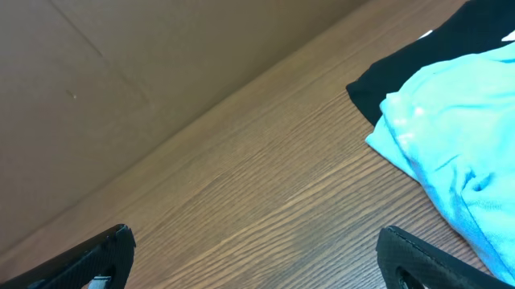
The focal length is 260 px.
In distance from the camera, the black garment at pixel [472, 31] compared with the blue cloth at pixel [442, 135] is farther.
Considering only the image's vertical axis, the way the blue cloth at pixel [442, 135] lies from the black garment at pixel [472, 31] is down.
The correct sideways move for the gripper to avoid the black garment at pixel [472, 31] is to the left.
